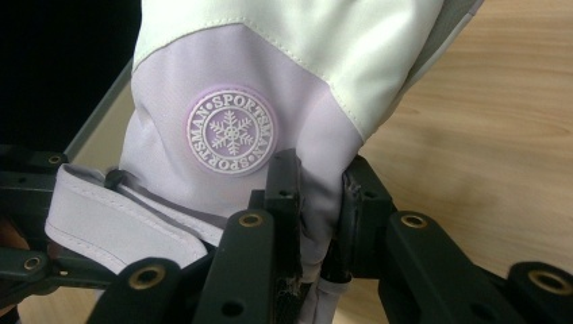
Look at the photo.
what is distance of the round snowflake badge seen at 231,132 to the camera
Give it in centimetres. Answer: 9.0cm
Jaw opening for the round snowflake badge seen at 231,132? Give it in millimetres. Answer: 26mm
